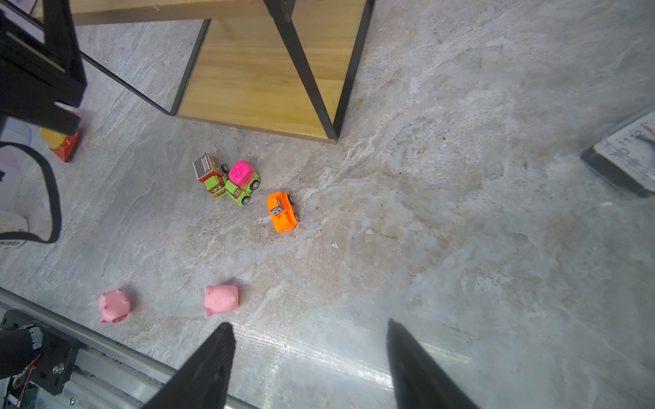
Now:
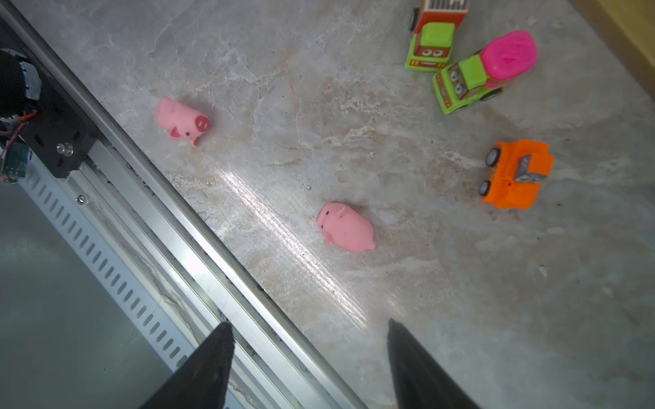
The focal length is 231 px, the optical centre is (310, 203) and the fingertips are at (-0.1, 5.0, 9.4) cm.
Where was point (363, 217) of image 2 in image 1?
[231, 285]
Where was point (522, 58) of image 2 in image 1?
[242, 170]
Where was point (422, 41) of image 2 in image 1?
[206, 188]
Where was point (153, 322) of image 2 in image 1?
out of view
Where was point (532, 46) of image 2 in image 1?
[243, 164]
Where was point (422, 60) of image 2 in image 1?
[217, 193]
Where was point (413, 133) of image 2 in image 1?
[236, 223]
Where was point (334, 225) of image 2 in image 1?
[208, 301]
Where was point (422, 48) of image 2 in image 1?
[210, 190]
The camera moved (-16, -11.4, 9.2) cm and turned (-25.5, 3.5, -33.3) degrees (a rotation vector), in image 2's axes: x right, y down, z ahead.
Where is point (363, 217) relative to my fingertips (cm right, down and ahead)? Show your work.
Match in image 1: (231, 285)
Lens distortion: small
Without the rotation = (231, 285) rotated by (25.5, -3.5, 33.3) degrees = (213, 124)
Disparity in x = 213 - 363 = -150 px
Pixels from centre = 213 - 310 = -97 px
Depth = (focal length × move right - pixels from centre × move ahead) / disparity = (231 × (-16) - (-97) × 9.2) / (-150) = (-3696 - (-892.4)) / (-150) = -2803.6 / (-150) = 18.7 cm
Right of the camera = (x - centre x) × depth / focal length = (363 - 310) × 18.7 / 231 = 4.3 cm
Down from the camera = (y - centre y) × depth / focal length = (217 - 203) × 18.7 / 231 = 1.1 cm
From the fingertips = (right, down, depth) - fingertips = (4.3, 1.1, 18.7) - (-0.1, 5.0, 9.4) = (4.4, -3.9, 9.3) cm
Would closing now pinch that exact spot? no
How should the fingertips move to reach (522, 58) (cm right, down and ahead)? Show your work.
Match in image 1: (242, 170)
Lens distortion: small
Without the rotation = (242, 170) rotated by (25.5, -3.5, 33.3) degrees = (281, 5)
Disparity in x = 281 - 522 = -241 px
Pixels from centre = 281 - 310 = -29 px
Depth = (focal length × move right - pixels from centre × move ahead) / disparity = (231 × (-16) - (-29) × 9.2) / (-241) = (-3696 - (-266.8)) / (-241) = -3429.2 / (-241) = 14.2 cm
Right of the camera ≈ 13.1 cm
Down from the camera ≈ -8.4 cm
From the fingertips = (right, down, depth) - fingertips = (13.1, -8.4, 14.2) - (-0.1, 5.0, 9.4) = (13.2, -13.4, 4.8) cm
Would closing now pinch that exact spot? no
